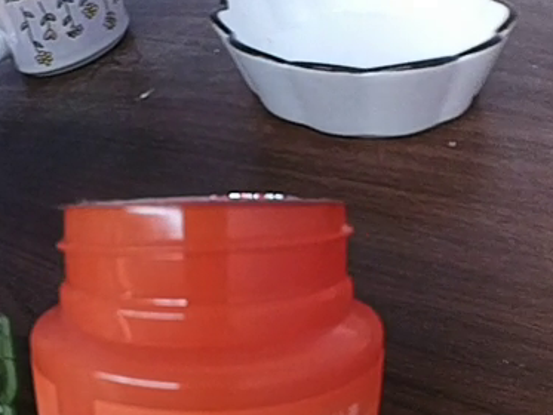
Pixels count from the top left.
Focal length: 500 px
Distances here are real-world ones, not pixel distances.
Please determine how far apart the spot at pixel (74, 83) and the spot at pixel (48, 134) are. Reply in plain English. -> Roughly 4.9cm.
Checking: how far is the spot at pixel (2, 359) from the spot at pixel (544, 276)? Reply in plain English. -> The distance is about 17.4cm.
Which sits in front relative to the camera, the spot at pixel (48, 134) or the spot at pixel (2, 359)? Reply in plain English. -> That would be the spot at pixel (2, 359).
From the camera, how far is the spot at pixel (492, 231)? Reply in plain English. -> Roughly 17.5cm.
